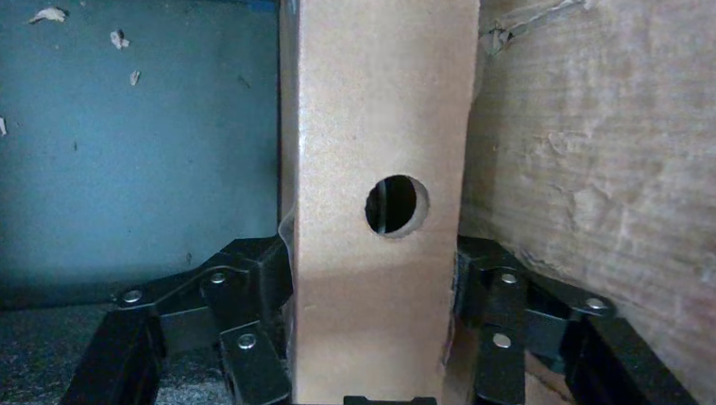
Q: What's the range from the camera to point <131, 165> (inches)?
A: 9.5 in.
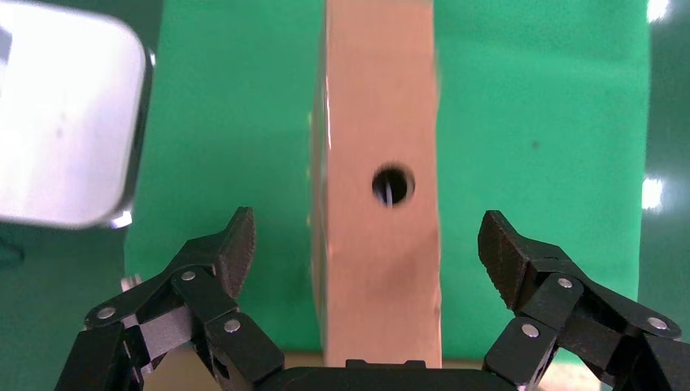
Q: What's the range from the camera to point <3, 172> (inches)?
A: 11.7 in.
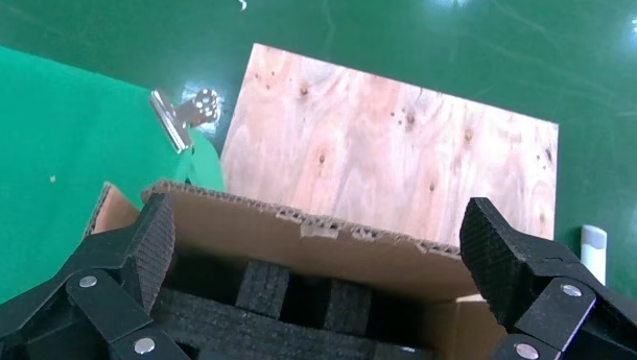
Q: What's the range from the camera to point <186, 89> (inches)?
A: 20.3 in.
